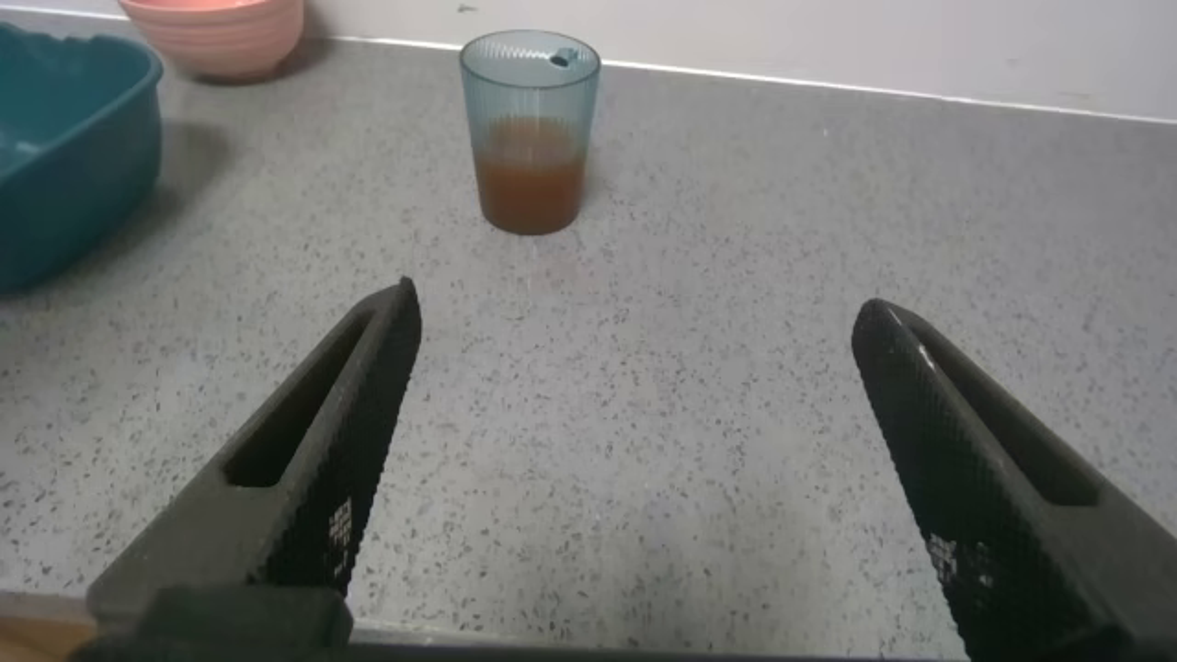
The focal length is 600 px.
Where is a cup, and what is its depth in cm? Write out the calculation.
Position in the image: (528, 67)
Edges: (469, 123), (587, 141)
Apparent span = √((587 - 469)² + (141 - 123)²) = 119 px
Actual span ≈ 7.4 cm
Distance = focal length · actual span / apparent span = 600 · 7.4 / 119 = 37.3 cm
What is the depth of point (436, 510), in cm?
27.1
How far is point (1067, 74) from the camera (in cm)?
59.4
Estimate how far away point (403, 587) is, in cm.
24.7
